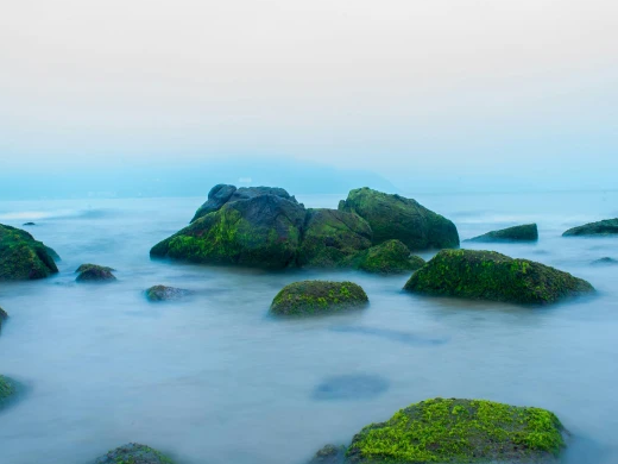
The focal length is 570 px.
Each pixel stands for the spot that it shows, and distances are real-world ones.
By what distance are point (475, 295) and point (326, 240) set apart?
6.28 metres

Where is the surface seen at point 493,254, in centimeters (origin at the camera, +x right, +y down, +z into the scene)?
(357, 42, 1087)

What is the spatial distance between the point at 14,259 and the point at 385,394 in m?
11.6

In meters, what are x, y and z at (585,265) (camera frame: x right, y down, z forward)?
(7.98, 0.98, 16.18)

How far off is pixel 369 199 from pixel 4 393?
14.0m

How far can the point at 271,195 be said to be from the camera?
16.4 metres

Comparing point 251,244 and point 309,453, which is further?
point 251,244

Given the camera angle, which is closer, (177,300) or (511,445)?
(511,445)

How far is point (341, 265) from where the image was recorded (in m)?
15.3

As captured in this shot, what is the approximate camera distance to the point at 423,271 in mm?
11310

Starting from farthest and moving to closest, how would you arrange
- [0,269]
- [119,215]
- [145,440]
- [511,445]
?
[119,215]
[0,269]
[145,440]
[511,445]

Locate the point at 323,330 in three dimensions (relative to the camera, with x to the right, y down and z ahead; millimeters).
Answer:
(238, 1493, 8677)

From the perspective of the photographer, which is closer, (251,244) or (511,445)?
(511,445)

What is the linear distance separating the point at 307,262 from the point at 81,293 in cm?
580

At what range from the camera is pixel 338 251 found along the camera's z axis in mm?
15858

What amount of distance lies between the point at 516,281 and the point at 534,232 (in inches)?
589

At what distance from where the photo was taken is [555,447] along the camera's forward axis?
4222 mm

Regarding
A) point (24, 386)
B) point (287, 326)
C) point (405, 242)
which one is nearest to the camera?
point (24, 386)

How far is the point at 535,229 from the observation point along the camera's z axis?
24.0m

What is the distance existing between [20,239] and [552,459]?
1432cm

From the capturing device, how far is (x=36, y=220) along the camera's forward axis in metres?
46.0

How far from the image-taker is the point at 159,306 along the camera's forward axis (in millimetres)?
11160

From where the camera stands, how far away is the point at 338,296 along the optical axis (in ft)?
32.9
